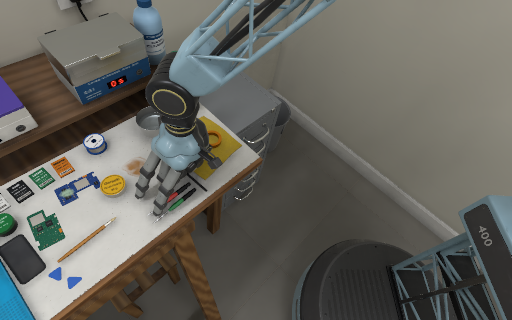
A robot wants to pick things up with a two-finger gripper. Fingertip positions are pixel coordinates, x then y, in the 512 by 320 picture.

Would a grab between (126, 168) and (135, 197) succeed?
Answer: No

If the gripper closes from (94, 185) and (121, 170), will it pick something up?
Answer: No

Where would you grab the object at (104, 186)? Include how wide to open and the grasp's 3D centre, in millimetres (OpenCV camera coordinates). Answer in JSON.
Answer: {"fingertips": [[98, 195], [130, 180]], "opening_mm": 74, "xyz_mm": [-328, 64, 677]}

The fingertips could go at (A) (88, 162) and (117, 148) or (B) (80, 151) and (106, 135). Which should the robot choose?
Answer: B

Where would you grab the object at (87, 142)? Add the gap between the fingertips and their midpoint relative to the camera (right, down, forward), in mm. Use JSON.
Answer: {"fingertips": [[81, 151], [110, 140]], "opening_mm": 68, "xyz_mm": [-399, -35, 728]}

